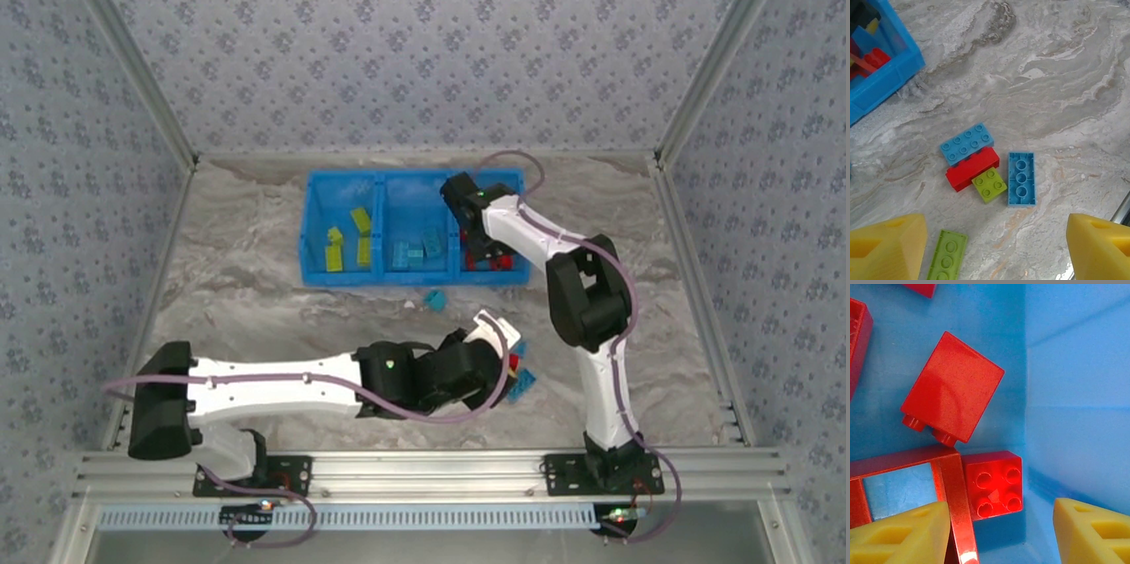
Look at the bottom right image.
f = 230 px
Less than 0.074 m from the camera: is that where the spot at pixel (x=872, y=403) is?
No
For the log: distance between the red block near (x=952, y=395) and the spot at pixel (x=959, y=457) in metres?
0.028 m
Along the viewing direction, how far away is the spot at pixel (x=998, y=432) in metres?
0.140 m
